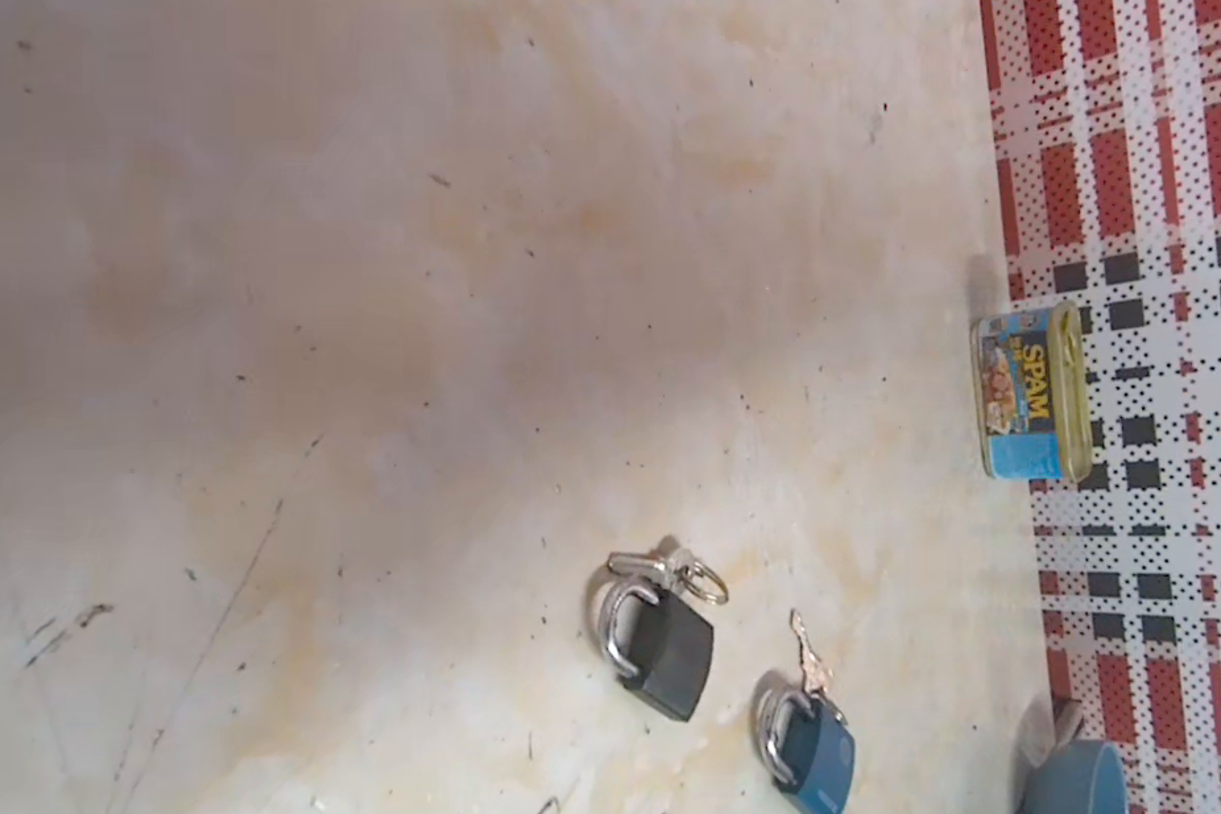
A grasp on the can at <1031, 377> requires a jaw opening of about 6.0 cm.
